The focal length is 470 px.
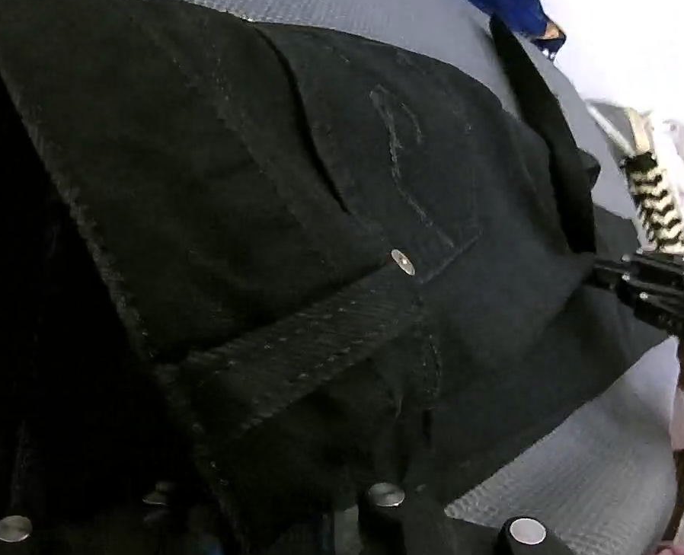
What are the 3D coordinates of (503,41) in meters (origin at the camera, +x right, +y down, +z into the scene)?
(0.216, -0.295, 0.518)

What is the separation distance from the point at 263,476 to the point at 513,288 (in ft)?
0.706

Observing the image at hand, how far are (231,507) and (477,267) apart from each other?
0.197 m

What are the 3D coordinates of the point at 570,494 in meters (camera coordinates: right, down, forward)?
(0.139, 0.125, 0.232)

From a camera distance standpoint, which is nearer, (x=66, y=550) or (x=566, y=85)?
(x=66, y=550)

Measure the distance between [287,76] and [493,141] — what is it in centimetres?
18.1

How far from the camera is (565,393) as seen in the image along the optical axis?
0.906ft

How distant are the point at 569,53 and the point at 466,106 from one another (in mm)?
793

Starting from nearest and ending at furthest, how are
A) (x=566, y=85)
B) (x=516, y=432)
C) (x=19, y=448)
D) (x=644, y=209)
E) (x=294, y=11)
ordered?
(x=19, y=448), (x=516, y=432), (x=294, y=11), (x=566, y=85), (x=644, y=209)

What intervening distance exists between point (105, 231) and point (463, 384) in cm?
17.6

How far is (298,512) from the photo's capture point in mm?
76

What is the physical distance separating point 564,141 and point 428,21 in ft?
0.574

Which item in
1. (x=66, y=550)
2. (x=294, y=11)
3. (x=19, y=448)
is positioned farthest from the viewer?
(x=294, y=11)

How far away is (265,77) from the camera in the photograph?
0.540 feet

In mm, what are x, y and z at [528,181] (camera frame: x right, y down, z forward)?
(138, -69, 320)

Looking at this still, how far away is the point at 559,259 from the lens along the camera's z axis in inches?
12.54

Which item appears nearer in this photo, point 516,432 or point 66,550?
point 66,550

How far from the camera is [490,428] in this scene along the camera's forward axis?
0.213 metres

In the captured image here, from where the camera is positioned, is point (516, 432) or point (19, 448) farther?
point (516, 432)

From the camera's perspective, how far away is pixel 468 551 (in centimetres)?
6.8

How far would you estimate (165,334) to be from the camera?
70 millimetres

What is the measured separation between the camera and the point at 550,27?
69.3 cm

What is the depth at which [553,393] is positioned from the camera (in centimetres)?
26.5
